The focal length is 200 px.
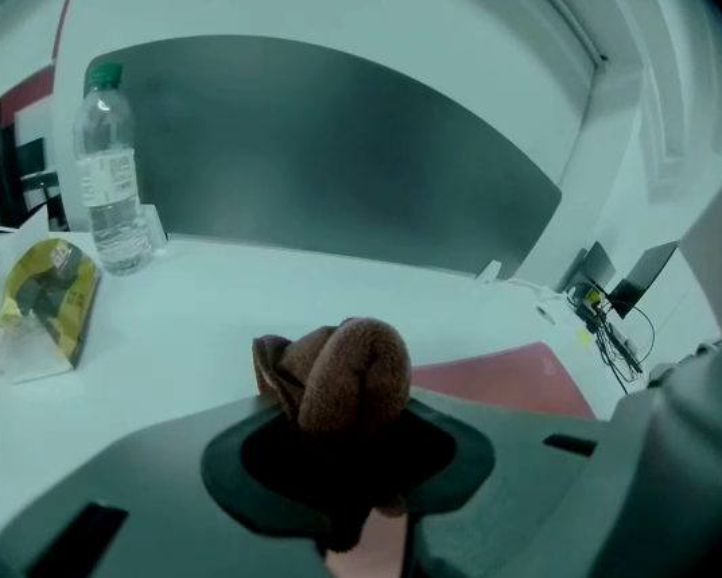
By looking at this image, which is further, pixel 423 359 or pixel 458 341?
pixel 458 341

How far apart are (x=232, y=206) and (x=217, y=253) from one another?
0.062 metres

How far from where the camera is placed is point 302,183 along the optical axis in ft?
0.692

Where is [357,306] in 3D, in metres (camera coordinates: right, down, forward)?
(-0.004, 0.020, 0.231)

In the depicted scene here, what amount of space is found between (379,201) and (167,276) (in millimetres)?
267

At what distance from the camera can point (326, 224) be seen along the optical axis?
0.838ft

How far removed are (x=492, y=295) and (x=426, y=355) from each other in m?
0.274

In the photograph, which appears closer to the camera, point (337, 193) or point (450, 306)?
point (337, 193)

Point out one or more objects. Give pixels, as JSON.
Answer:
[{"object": "yellow snack packet", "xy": [37, 302]}, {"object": "water bottle", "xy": [109, 189]}]

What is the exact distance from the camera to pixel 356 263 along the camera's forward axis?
11.86 inches

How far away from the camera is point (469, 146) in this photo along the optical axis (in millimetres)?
219

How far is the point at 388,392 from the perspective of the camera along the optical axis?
0.071m

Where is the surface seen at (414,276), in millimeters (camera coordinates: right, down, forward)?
(87, -20, 328)

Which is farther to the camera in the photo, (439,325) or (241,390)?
(439,325)

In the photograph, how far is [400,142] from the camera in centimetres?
20.3

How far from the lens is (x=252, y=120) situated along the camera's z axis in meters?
0.151

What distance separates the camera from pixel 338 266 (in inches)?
11.08

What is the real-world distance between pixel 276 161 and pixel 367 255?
178mm
